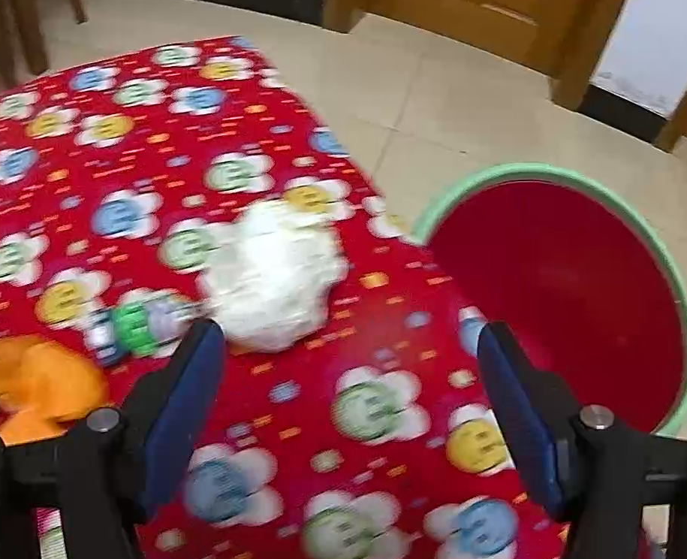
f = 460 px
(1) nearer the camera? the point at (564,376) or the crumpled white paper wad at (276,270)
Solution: crumpled white paper wad at (276,270)
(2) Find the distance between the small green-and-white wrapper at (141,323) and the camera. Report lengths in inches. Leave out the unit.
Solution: 7.6
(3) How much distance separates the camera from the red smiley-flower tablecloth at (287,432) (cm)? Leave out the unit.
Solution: 18.9
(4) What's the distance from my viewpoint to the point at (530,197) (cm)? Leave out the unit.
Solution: 35.8
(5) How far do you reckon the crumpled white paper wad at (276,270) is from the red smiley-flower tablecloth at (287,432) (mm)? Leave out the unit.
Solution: 69
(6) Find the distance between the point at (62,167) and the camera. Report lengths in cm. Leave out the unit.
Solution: 25.5
